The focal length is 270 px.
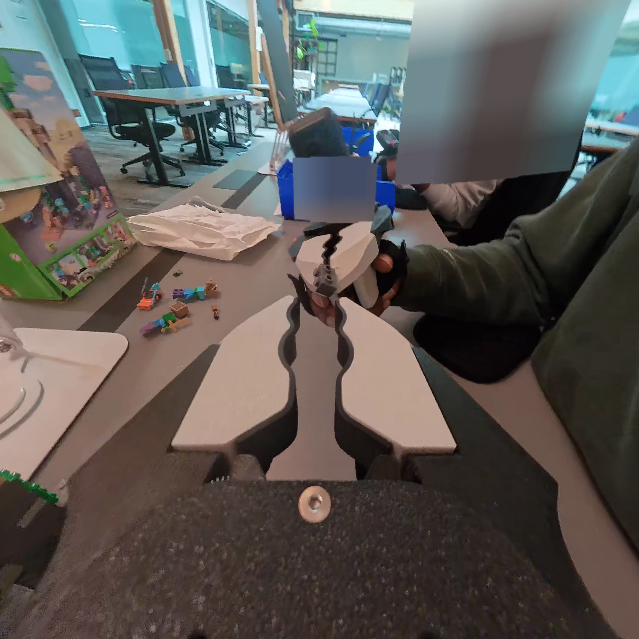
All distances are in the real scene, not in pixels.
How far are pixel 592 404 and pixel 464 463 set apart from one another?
0.302m

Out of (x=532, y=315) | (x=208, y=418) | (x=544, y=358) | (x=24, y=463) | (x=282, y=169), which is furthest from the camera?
(x=282, y=169)

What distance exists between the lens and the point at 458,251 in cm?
35.4

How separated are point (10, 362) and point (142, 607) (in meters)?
0.409

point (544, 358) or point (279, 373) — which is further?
point (544, 358)

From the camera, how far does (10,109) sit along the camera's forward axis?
1.031ft

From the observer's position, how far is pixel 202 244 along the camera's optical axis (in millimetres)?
513

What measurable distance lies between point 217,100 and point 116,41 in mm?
3193

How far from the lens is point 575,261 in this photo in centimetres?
31.3

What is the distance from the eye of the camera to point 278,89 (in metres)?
0.847

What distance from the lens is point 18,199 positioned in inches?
9.80

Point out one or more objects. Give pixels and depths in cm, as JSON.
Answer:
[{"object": "grey table", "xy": [242, 311], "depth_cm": 40.0}, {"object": "small dark grey Lego brick", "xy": [325, 283], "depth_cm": 15.2}, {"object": "green sleeve", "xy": [501, 276], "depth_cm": 34.9}, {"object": "crumpled white paper bag", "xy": [204, 231], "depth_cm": 50.4}]

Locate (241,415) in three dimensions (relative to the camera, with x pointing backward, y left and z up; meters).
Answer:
(-0.069, 0.020, -0.025)

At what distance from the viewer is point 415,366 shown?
0.087 m

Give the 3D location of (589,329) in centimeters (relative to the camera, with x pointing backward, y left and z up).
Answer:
(-27.1, -27.3, -1.0)

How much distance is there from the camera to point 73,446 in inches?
9.59

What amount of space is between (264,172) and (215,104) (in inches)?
124.92

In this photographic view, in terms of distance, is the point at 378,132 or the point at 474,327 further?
the point at 378,132
